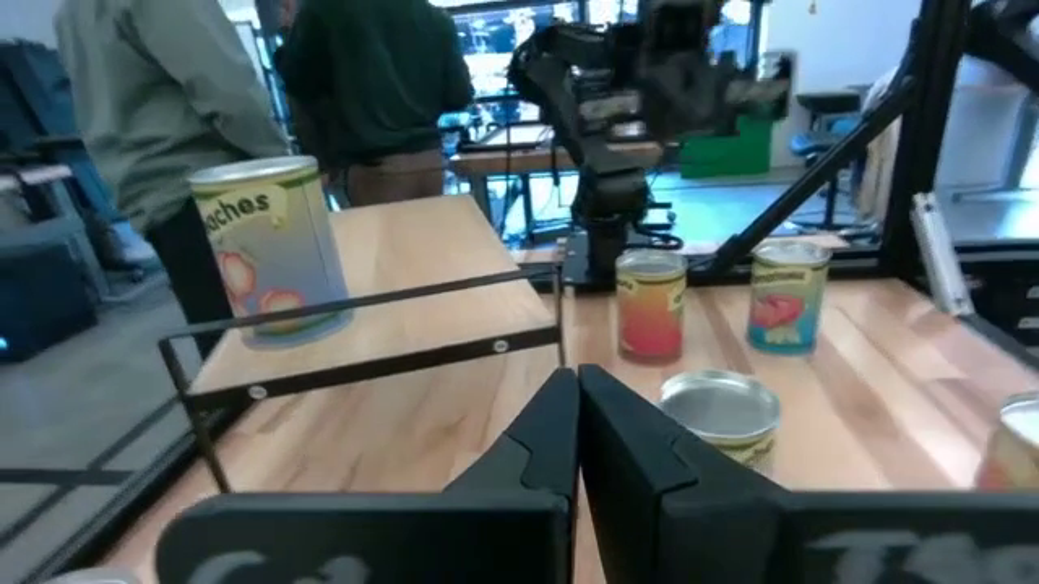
| range to the orange can seen at (x=651, y=268) | 49.0 centimeters |
| the orange can seen at (x=651, y=268) major axis length | 10.6 centimeters |
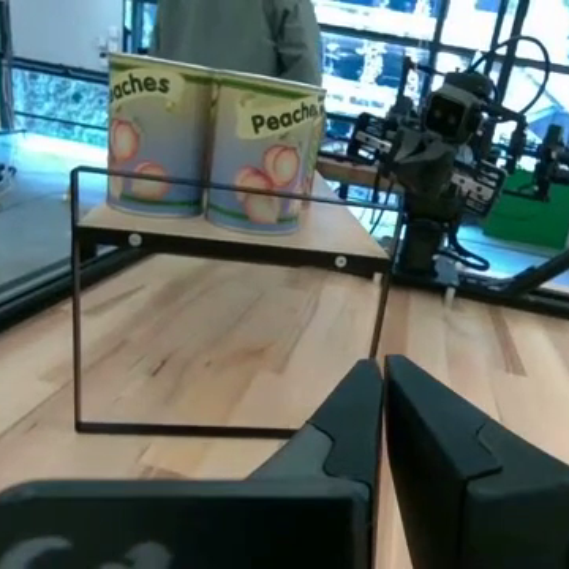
| range to the can seen at (x=160, y=89) | 31.5 centimeters |
| the can seen at (x=160, y=89) major axis length | 9.5 centimeters |
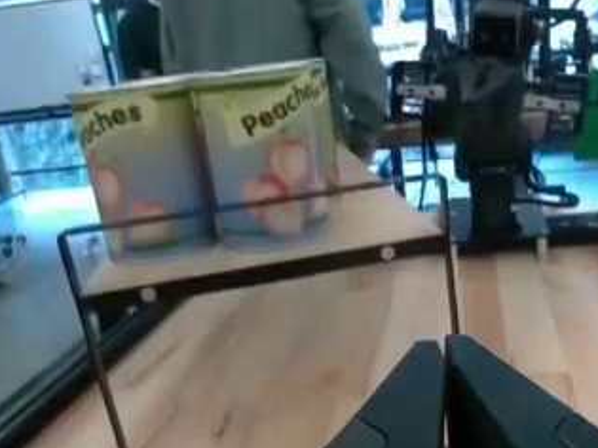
| range to the can seen at (x=137, y=126) | 33.1 centimeters |
